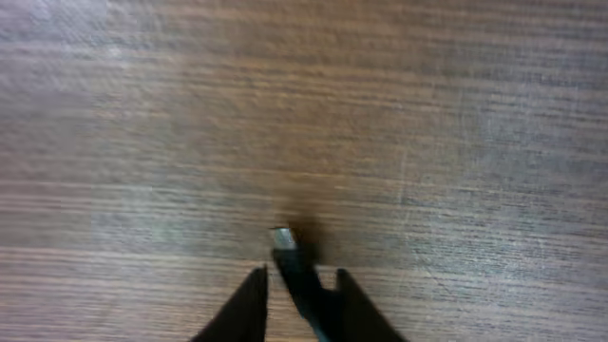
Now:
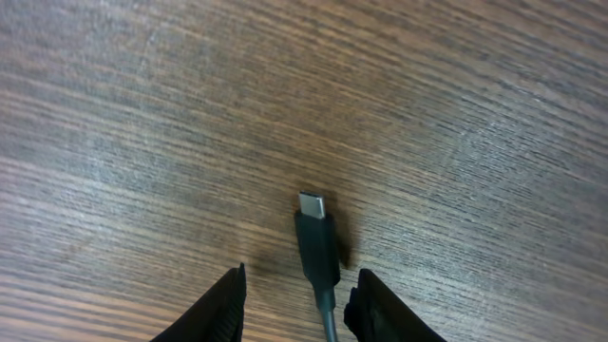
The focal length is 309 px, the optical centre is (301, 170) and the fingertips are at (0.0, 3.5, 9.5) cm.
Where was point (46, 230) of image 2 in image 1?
[78, 301]
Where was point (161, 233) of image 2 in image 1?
[172, 284]
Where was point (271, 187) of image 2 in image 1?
[252, 225]
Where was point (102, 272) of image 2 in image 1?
[132, 328]
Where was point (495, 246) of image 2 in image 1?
[482, 233]
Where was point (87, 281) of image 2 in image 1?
[122, 338]
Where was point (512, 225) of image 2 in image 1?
[491, 210]
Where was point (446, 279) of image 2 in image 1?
[443, 273]
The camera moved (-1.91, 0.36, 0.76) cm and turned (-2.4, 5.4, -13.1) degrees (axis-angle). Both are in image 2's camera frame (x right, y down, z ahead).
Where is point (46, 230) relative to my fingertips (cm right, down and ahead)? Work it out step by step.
Same point in image 1: (78, 301)
Lens distortion: small
With the camera's turn undone = (78, 301) rotated by (2.4, -5.4, 13.1) degrees = (9, 235)
Disparity in x = 9 − 46 = -37 px
Pixels from centre = 9 − 301 = -292 px
Depth = (focal length × move right − pixels from centre × move ahead) ÷ disparity = (309 × (-1.91) − (-292) × 0.76) ÷ (-37) = (-590.19 − (-221.92)) ÷ (-37) = -368.27 ÷ (-37) = 10.0 cm
Right of the camera = (x − centre x) × depth ÷ focal length = (46 − 301) × 10.0 ÷ 309 = -8.3 cm
Down from the camera = (y − centre y) × depth ÷ focal length = (230 − 170) × 10.0 ÷ 309 = 1.9 cm
From the fingertips = (right, down, depth) − fingertips = (-8.3, 1.9, 10.0) − (0.0, 3.5, 9.5) = (-8.3, -1.6, 0.5) cm
Between the fingers? no
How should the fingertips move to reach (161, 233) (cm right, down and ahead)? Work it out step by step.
Same point in image 1: (172, 284)
Lens distortion: small
With the camera's turn undone = (172, 284) rotated by (2.4, -5.4, 13.1) degrees = (116, 238)
Disparity in x = 116 − 161 = -45 px
Pixels from centre = 116 − 301 = -185 px
Depth = (focal length × move right − pixels from centre × move ahead) ÷ disparity = (309 × (-1.91) − (-185) × 0.76) ÷ (-45) = (-590.19 − (-140.6)) ÷ (-45) = -449.59 ÷ (-45) = 10.0 cm
Right of the camera = (x − centre x) × depth ÷ focal length = (161 − 301) × 10.0 ÷ 309 = -4.5 cm
Down from the camera = (y − centre y) × depth ÷ focal length = (233 − 170) × 10.0 ÷ 309 = 2.0 cm
From the fingertips = (right, down, depth) − fingertips = (-4.5, 2.0, 10.0) − (0.0, 3.5, 9.5) = (-4.5, -1.5, 0.5) cm
Between the fingers? maybe
